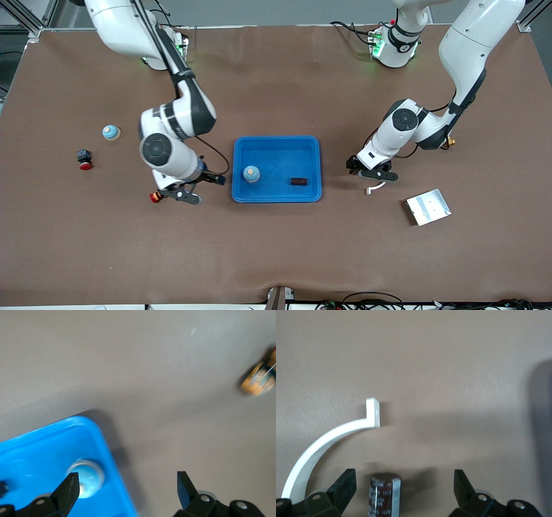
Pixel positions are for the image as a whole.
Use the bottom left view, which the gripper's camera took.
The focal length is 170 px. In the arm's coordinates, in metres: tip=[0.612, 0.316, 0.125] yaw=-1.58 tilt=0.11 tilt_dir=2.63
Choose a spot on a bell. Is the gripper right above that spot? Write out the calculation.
Bell: at (85, 477)
Going straight down, the gripper lands at: (136, 433)
Offset right in the image ≈ -0.081 m
Offset up in the image ≈ -0.064 m
Image right, in the arm's axes = (cos(yaw), sin(yaw)) = (cos(-1.58), sin(-1.58)) = (-0.009, -1.000)
Image up, in the arm's axes = (-sin(yaw), cos(yaw)) = (1.000, -0.009)
Move = offset right * image right + offset up * image up = -0.081 * (-0.009, -1.000) + (-0.064) * (1.000, -0.009) = (-0.063, 0.082) m
Goal = tip + move = (0.612, 0.316) + (-0.063, 0.082) = (0.549, 0.398) m
Distance to move = sqrt((-0.063)^2 + 0.082^2) = 0.103 m
Lined up (within 0.02 m)? 0.103 >= 0.02, so no
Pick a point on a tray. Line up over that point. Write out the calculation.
Tray: at (44, 448)
Going straight down, the gripper lands at: (136, 433)
Offset right in the image ≈ -0.165 m
Offset up in the image ≈ -0.027 m
Image right, in the arm's axes = (cos(yaw), sin(yaw)) = (cos(-1.58), sin(-1.58)) = (-0.009, -1.000)
Image up, in the arm's axes = (-sin(yaw), cos(yaw)) = (1.000, -0.009)
Move = offset right * image right + offset up * image up = -0.165 * (-0.009, -1.000) + (-0.027) * (1.000, -0.009) = (-0.026, 0.165) m
Goal = tip + move = (0.612, 0.316) + (-0.026, 0.165) = (0.586, 0.481) m
Distance to move = sqrt((-0.026)^2 + 0.165^2) = 0.167 m
Lined up to begin with (within 0.02 m)? 0.167 >= 0.02, so no
